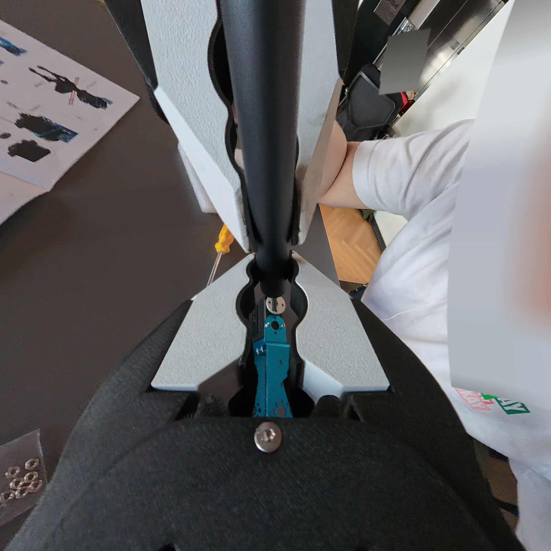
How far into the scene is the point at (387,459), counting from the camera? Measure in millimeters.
roughly 47 millimeters
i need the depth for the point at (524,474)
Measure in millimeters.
roughly 223 millimeters
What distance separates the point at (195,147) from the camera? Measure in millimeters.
roughly 83 millimeters
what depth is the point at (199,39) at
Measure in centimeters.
roughly 7.7 centimeters
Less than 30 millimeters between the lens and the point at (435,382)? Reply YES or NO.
NO
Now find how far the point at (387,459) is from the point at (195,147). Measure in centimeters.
roughly 10.4 centimeters
